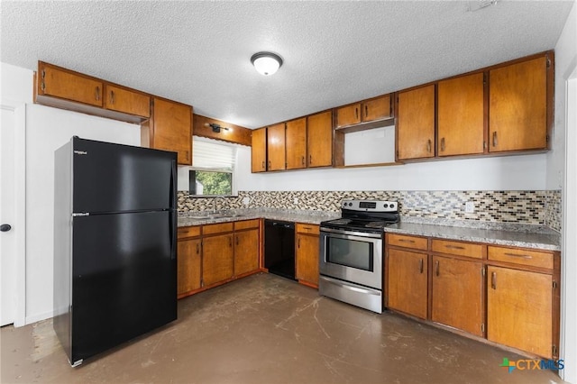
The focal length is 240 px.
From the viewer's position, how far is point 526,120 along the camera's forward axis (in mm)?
2172

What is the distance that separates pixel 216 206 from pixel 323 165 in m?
1.92

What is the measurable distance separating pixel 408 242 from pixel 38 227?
3803 mm

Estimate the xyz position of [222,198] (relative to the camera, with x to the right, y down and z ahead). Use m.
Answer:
(-1.16, 0.12, 4.27)

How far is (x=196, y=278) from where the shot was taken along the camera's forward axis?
10.2 feet

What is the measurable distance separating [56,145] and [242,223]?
230 centimetres

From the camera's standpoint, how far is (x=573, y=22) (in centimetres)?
160

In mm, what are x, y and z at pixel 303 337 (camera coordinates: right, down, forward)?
(136, 1335, 2230)

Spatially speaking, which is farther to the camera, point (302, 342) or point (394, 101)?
point (394, 101)

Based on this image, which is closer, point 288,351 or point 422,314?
point 288,351

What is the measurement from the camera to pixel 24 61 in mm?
2264

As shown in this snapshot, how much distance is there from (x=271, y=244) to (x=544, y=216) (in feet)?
10.3

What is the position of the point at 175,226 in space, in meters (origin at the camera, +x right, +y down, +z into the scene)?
(-1.11, 0.34, 2.39)

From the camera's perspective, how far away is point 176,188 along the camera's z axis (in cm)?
239

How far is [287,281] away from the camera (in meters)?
3.63

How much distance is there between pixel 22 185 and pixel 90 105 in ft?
3.31

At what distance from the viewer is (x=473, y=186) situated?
104 inches

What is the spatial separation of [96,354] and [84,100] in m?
2.36

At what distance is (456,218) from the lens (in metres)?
2.73

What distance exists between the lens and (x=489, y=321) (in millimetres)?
2066

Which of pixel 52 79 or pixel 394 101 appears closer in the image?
pixel 52 79
